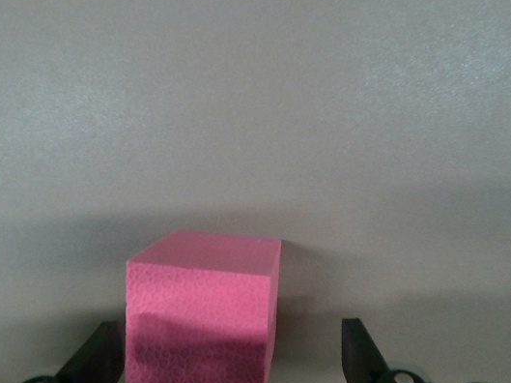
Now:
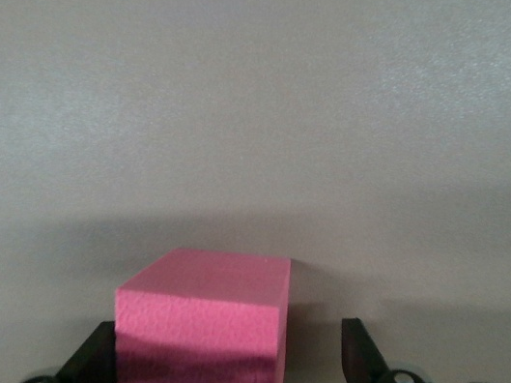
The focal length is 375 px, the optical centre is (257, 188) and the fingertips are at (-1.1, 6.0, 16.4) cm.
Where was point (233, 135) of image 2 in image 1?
[231, 127]
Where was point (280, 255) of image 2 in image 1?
[273, 237]
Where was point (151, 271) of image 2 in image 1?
[156, 247]
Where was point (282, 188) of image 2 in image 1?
[275, 175]
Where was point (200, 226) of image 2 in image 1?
[200, 211]
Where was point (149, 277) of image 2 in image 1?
[155, 252]
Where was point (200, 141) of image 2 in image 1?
[201, 133]
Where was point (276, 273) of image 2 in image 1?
[268, 250]
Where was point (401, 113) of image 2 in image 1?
[382, 108]
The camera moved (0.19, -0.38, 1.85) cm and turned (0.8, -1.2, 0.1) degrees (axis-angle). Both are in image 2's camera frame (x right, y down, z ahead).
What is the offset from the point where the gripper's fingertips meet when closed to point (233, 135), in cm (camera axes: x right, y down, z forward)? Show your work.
In image 1: (231, 127)
Lens distortion: small
Without the rotation = (231, 127) rotated by (-0.8, 1.2, -0.1) degrees = (239, 132)
Parallax in x = 239 - 233 = 6 px, too small to triangulate
Estimated depth ≈ 18.1 cm
Right of the camera = (x - centre x) * depth / focal length = (233 - 257) * 18.1 / 375 = -1.2 cm
Down from the camera = (y - centre y) * depth / focal length = (135 - 188) * 18.1 / 375 = -2.6 cm
From the fingertips = (right, down, depth) - fingertips = (-1.2, -2.6, 18.1) - (-1.1, 6.0, 16.4) = (-0.1, -8.6, 1.7) cm
Is that point where the fingertips would close? no
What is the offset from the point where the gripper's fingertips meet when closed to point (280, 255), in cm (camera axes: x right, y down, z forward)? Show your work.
In image 1: (273, 237)
Lens distortion: small
Without the rotation = (273, 237) rotated by (-0.8, 1.2, -0.1) degrees = (281, 242)
Parallax in y = 242 - 255 = -13 px
Pixels from centre = 242 - 188 = 54 px
Depth = (focal length * move down - pixels from centre * move ahead) / parallax = (375 * (-0.38) - 54 * 1.85) / (-13) = (-142.5 - 99.9) / (-13) = -242.4 / (-13) = 18.6 cm
Right of the camera = (x - centre x) * depth / focal length = (280 - 257) * 18.6 / 375 = 1.1 cm
Down from the camera = (y - centre y) * depth / focal length = (255 - 188) * 18.6 / 375 = 3.3 cm
From the fingertips = (right, down, depth) - fingertips = (1.1, 3.3, 18.6) - (-1.1, 6.0, 16.4) = (2.2, -2.7, 2.2) cm
Is that point where the fingertips would close? no
